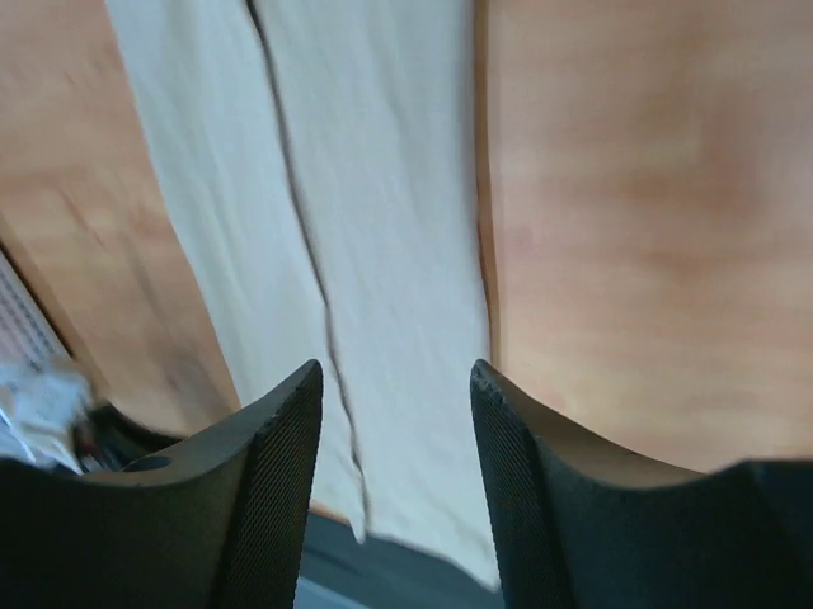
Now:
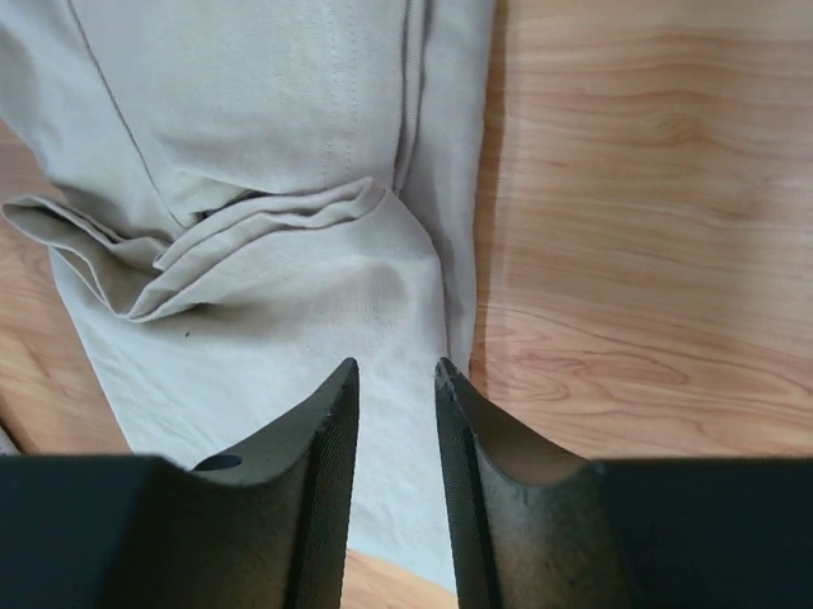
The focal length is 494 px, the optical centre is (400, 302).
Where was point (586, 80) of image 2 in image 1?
out of view
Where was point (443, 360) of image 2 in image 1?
on the gripper
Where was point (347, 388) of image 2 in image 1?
on the gripper
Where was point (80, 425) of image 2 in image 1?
[119, 283]
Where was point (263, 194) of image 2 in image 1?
out of view
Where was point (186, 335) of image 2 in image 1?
moved
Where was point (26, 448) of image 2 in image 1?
[73, 344]
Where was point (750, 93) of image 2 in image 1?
out of view
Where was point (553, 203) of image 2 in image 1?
out of view
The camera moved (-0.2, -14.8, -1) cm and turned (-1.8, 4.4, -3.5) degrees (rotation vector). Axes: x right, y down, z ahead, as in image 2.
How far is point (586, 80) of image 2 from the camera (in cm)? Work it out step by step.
Match in image 1: out of view, so can't triangulate
Depth ≈ 12.5 cm
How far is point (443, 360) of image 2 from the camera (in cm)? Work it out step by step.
Match in image 1: it moves with the camera, so can't triangulate
Depth ≈ 13.9 cm
